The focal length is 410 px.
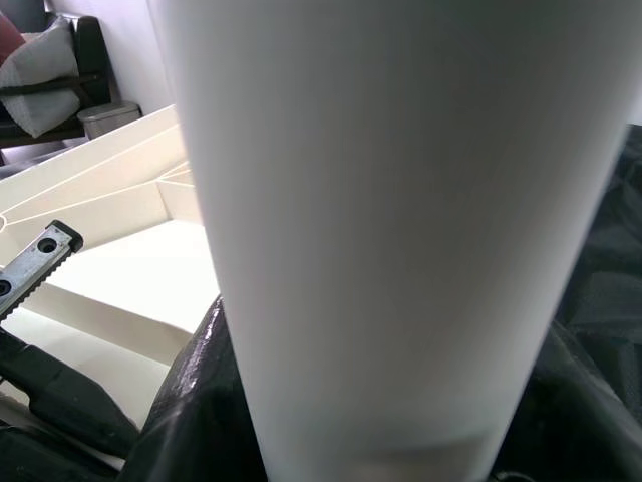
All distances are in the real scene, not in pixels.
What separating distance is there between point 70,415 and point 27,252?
0.064 m

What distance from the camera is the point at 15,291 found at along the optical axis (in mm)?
148

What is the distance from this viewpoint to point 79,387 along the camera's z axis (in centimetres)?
15.5

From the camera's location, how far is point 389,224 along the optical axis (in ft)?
0.155

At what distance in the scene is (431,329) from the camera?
2.15 inches

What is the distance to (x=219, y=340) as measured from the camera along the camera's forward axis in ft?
0.211

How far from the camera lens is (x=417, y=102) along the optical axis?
0.041 metres

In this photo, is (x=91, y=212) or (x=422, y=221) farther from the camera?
(x=91, y=212)

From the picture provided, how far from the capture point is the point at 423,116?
4.2 centimetres

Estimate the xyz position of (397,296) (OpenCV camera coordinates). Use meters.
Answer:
(0.010, 0.008, 0.052)

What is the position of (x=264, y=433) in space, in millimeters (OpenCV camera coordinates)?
(-9, 30, 61)

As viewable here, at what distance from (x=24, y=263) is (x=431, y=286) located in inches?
6.46

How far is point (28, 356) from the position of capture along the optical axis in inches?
6.04

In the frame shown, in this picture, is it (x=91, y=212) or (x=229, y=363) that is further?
(x=91, y=212)

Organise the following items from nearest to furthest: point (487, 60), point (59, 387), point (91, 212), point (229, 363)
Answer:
1. point (487, 60)
2. point (229, 363)
3. point (59, 387)
4. point (91, 212)

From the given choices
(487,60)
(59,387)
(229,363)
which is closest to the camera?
(487,60)

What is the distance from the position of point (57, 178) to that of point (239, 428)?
33.5 cm

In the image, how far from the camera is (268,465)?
0.209 ft

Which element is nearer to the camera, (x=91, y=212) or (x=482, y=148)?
(x=482, y=148)

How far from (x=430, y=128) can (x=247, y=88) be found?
2.0cm

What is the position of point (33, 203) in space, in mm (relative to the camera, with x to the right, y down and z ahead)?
(-205, -22, 288)

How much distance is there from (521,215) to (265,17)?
3.6cm
